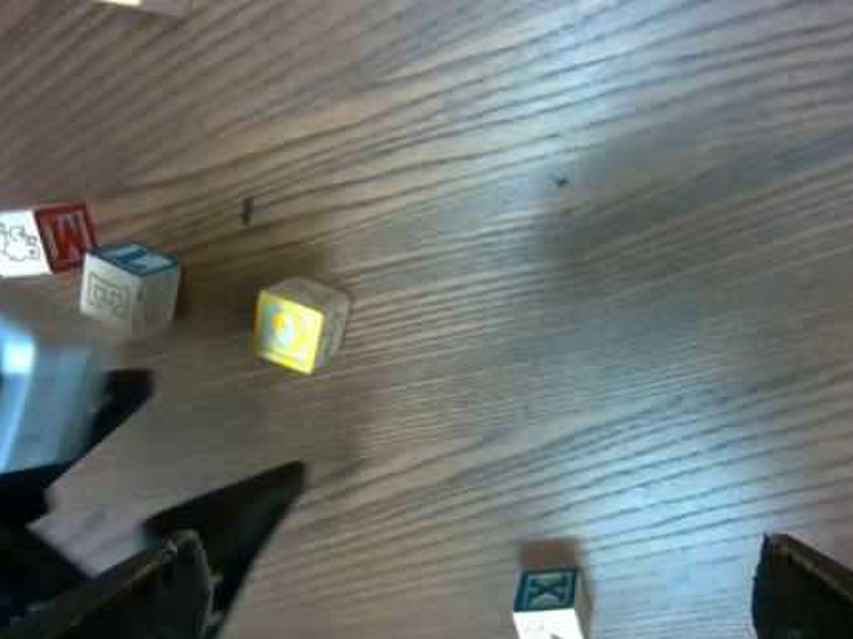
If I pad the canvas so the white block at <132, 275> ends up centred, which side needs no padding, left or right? right
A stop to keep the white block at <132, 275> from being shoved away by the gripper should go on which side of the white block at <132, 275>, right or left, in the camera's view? left
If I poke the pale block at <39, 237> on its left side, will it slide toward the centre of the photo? yes
